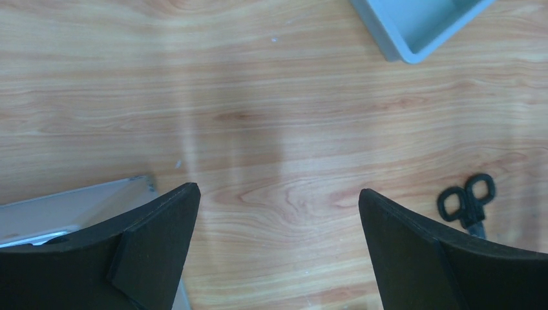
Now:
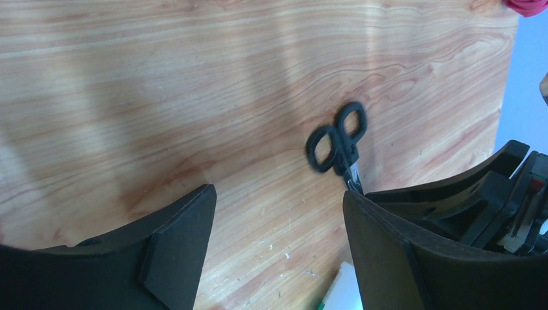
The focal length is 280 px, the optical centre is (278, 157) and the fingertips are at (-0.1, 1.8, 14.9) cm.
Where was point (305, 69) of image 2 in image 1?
[449, 143]
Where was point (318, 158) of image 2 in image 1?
[447, 210]
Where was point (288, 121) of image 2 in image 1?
[429, 175]
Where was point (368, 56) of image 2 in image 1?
[510, 139]
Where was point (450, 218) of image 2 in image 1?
out of view
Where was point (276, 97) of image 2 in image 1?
[418, 159]
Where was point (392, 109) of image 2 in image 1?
[535, 184]
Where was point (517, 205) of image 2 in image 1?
out of view
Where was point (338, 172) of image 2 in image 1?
[464, 224]
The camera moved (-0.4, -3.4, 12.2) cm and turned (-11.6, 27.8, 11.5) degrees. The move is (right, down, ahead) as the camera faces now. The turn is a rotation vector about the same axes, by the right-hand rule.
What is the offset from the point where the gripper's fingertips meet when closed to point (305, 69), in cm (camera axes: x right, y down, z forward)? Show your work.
In image 1: (449, 143)
Lens distortion: small, but the parallax is too slight for a reliable depth
Estimated depth ~ 17.4 cm
Right of the camera = (x - centre x) * depth / focal length = (305 - 278) * 17.4 / 280 = 1.7 cm
Down from the camera = (y - centre y) * depth / focal length = (69 - 157) * 17.4 / 280 = -5.5 cm
From the fingertips = (right, down, depth) - fingertips = (1.7, -5.5, 17.4) - (-0.1, 1.8, 14.9) = (1.8, -7.3, 2.5) cm
Between the fingers? no
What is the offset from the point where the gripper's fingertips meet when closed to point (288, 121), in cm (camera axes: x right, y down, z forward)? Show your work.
In image 1: (429, 175)
Lens distortion: small
Corrected for the turn = (429, 175) rotated by (11.6, -27.8, -11.5) degrees = (277, 104)
Disparity in y = 104 - 121 = -17 px
Pixels from centre = 104 - 157 = -53 px
Depth = (focal length * move down - pixels from centre * move ahead) / disparity = (280 * (-3.4) - (-53) * 12.2) / (-17) = (-952 - (-646.6)) / (-17) = -305.4 / (-17) = 18.0 cm
Right of the camera = (x - centre x) * depth / focal length = (288 - 278) * 18.0 / 280 = 0.6 cm
Down from the camera = (y - centre y) * depth / focal length = (121 - 157) * 18.0 / 280 = -2.3 cm
From the fingertips = (right, down, depth) - fingertips = (0.6, -2.3, 18.0) - (-0.1, 1.8, 14.9) = (0.7, -4.1, 3.1) cm
Between the fingers? no
